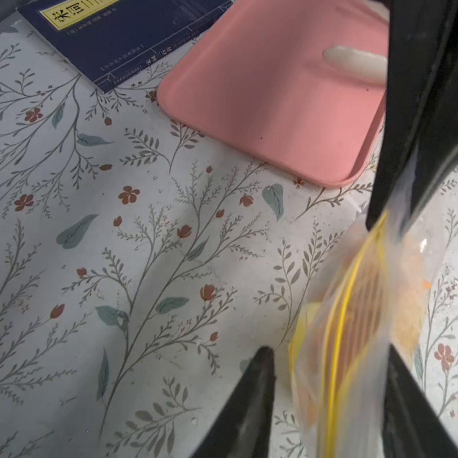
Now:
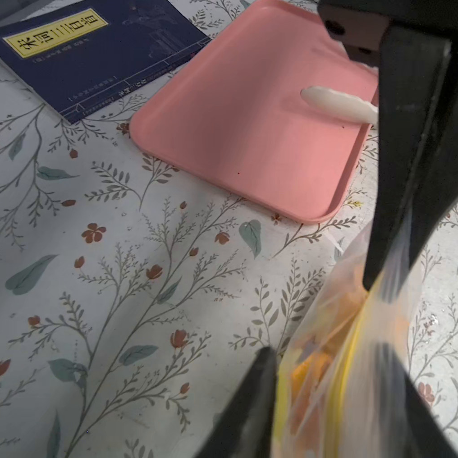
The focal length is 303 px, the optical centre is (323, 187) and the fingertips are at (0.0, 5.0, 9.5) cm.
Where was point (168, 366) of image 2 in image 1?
[199, 316]
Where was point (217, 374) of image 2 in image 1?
[243, 325]
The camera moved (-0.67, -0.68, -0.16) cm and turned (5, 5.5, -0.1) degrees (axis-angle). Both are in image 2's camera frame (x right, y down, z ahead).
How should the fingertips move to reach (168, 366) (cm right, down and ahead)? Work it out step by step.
Match in image 1: (199, 316)
Lens distortion: small
Corrected for the turn = (199, 316) rotated by (-5, -5.5, 0.1) degrees = (157, 355)
Disparity in x = 157 − 168 = -11 px
Pixels from centre = 157 − 323 = -166 px
Depth = (focal length × move right − pixels from centre × move ahead) ÷ disparity = (303 × (-0.67) − (-166) × (-0.16)) ÷ (-11) = (-203.01 − 26.56) ÷ (-11) = -229.57 ÷ (-11) = 20.9 cm
Right of the camera ≈ -10.7 cm
Down from the camera ≈ 11.6 cm
Offset = (right, down, depth) − fingertips = (-10.7, 11.6, 20.9) − (0.0, 5.0, 9.5) = (-10.7, 6.6, 11.4) cm
Between the fingers? no
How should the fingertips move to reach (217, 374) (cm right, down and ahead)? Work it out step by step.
Match in image 1: (243, 325)
Lens distortion: small
Corrected for the turn = (243, 325) rotated by (-5, -5.5, 0.1) degrees = (206, 363)
Disparity in x = 206 − 217 = -11 px
Pixels from centre = 206 − 323 = -117 px
Depth = (focal length × move right − pixels from centre × move ahead) ÷ disparity = (303 × (-0.67) − (-117) × (-0.16)) ÷ (-11) = (-203.01 − 18.72) ÷ (-11) = -221.73 ÷ (-11) = 20.2 cm
Right of the camera ≈ -7.1 cm
Down from the camera ≈ 11.7 cm
Offset = (right, down, depth) − fingertips = (-7.1, 11.7, 20.2) − (0.0, 5.0, 9.5) = (-7.1, 6.7, 10.7) cm
Between the fingers? no
